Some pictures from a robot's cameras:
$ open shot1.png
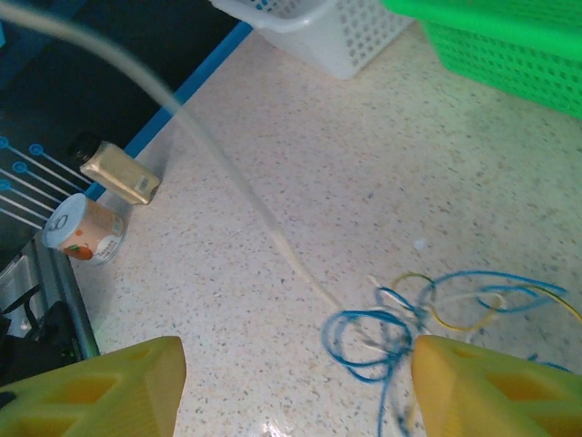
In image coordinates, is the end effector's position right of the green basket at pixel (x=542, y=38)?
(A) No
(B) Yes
A
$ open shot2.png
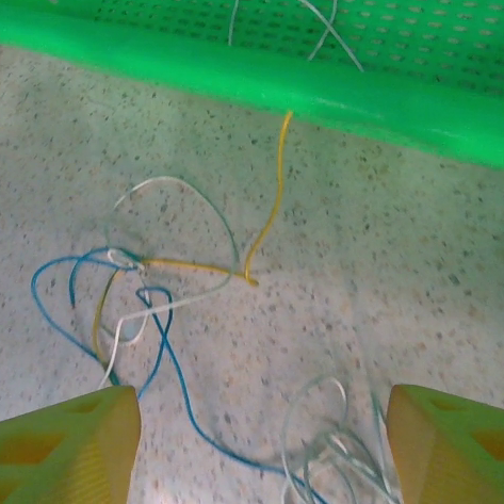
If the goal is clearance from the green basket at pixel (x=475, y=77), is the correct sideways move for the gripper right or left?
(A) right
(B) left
B
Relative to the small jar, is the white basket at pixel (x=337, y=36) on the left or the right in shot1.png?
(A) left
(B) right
B
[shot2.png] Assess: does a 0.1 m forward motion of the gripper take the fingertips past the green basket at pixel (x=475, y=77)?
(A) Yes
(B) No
B
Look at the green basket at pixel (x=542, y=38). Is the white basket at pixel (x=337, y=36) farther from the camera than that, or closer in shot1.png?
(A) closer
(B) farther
B
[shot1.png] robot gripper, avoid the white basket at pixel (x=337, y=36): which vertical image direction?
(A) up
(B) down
B
